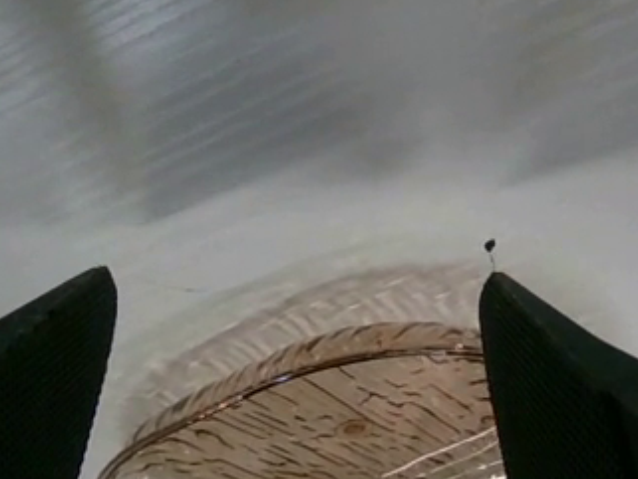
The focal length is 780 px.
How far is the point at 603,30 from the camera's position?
135 millimetres

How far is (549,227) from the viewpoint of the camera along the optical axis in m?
0.181

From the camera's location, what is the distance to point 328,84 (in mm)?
136

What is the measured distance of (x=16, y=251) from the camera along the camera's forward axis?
164 mm

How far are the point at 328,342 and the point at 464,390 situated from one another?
2.15 inches

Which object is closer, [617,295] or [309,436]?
[617,295]

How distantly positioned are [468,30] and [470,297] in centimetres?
8.5

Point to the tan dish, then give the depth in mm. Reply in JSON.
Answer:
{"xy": [309, 440], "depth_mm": 246}

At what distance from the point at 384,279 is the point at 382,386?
1.97 inches

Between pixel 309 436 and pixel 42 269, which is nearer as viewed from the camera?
pixel 42 269

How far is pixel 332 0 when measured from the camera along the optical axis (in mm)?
124

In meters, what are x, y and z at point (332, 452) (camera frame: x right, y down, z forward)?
(0.005, 0.068, 0.255)

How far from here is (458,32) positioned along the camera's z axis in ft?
0.432

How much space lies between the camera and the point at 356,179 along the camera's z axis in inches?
6.27

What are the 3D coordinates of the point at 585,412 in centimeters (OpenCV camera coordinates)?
(3.0, 1.9, 8.8)

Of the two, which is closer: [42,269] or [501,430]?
[501,430]

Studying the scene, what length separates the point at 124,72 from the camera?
12.9 centimetres

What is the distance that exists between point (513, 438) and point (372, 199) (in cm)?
6.1
